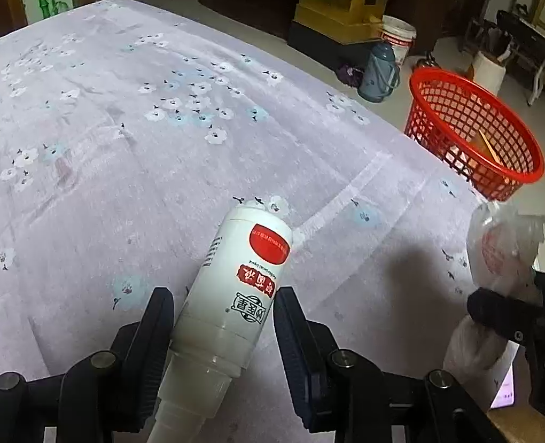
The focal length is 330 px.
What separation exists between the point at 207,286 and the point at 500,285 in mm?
137

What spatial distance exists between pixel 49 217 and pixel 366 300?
0.764 ft

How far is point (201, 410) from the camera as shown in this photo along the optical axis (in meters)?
0.091

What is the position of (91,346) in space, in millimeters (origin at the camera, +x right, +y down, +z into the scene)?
(-102, 74, 159)

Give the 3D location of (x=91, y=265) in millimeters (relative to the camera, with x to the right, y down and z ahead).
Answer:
(-117, 30, 190)

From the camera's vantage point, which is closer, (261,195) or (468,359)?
(468,359)

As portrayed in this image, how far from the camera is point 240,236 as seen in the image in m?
0.116

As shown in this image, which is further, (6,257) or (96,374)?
(6,257)

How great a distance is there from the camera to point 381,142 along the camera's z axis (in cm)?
29.4

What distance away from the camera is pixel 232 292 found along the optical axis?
0.350 feet

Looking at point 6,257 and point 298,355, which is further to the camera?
point 6,257

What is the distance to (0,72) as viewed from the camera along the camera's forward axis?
1.113 ft

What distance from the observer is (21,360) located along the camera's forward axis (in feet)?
0.463

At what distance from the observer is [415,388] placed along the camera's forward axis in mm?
72

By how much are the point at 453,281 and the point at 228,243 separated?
18.1 centimetres

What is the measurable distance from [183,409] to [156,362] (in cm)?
2.3

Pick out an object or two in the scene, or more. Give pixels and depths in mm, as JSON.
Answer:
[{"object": "thermos", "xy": [379, 71], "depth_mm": 1647}, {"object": "white plastic bottle", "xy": [234, 305], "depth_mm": 105}, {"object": "basket", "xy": [475, 133], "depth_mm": 427}, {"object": "bag", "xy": [499, 250], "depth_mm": 133}, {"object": "table", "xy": [66, 186], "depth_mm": 225}]

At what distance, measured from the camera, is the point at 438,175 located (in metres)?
0.276
